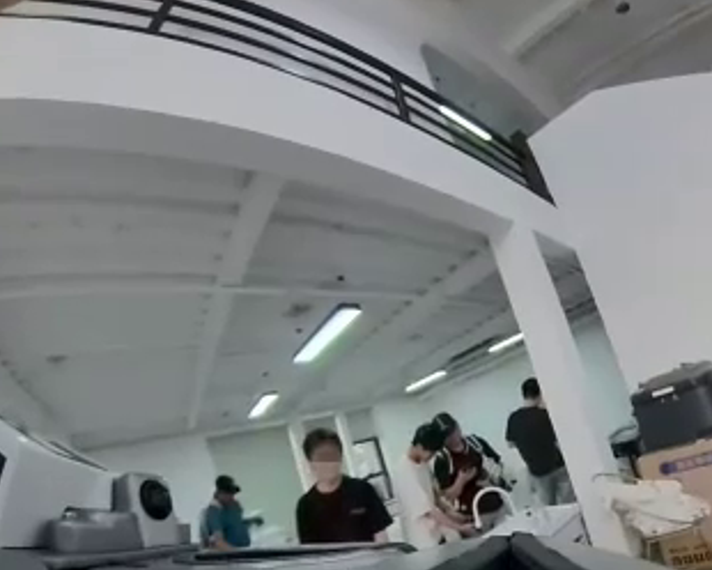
Give me the depth of the white pillar at (547, 357).
Answer:
Around 1.67 metres.
Which is more close to camera, pixel (318, 343) or pixel (471, 309)?
Answer:
Pixel (318, 343).
Looking at this photo, what's the depth of pixel (329, 412)?
Answer:
Around 5.63 metres.
